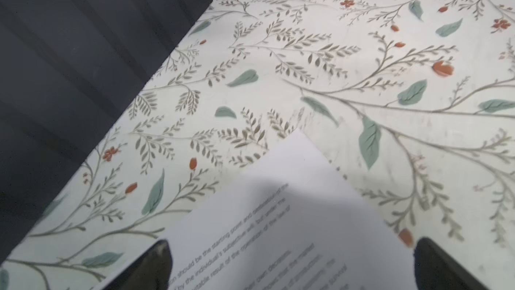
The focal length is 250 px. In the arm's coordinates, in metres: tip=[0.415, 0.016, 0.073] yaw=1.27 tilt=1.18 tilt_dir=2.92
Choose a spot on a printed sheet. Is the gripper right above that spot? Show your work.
Printed sheet: at (284, 272)
Spot straight below the gripper: (309, 280)
Offset right in the image ≈ -0.015 m
Offset up in the image ≈ 0.005 m
Image right, in the arm's axes = (cos(yaw), sin(yaw)) = (cos(1.27), sin(1.27)) = (0.296, 0.955)
Image up, in the arm's axes = (-sin(yaw), cos(yaw)) = (-0.955, 0.296)
Move = offset right × image right + offset up × image up = -0.015 × (0.296, 0.955) + 0.005 × (-0.955, 0.296) = (-0.009, -0.013) m
New position = tip + move = (0.415, 0.016) + (-0.009, -0.013) = (0.406, 0.003) m
Distance to move = √((-0.009)² + (-0.013)²) = 0.016 m
Lined up (within 0.02 m)? 0.016 < 0.02, so yes
